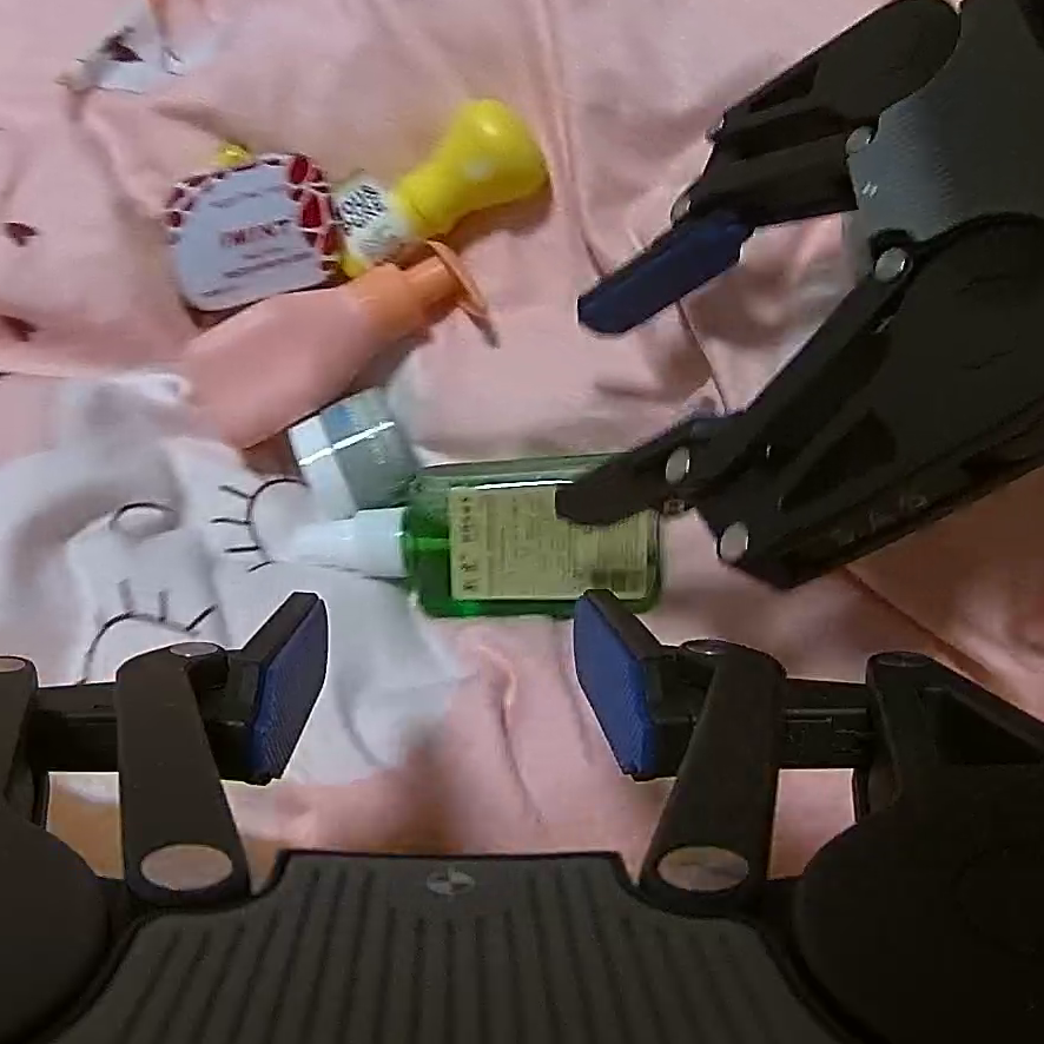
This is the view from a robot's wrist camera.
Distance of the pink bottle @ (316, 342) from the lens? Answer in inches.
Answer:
Close to 11.3 inches.
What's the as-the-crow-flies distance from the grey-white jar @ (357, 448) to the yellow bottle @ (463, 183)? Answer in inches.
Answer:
I get 3.8 inches.
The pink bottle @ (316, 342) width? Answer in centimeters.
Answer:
Maybe 3.7 centimeters.
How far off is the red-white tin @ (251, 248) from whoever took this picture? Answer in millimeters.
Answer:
Depth: 288 millimeters.
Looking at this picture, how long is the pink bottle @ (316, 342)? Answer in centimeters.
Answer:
close to 9.9 centimeters
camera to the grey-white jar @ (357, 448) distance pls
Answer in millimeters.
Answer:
It's roughly 278 millimeters from the lens.
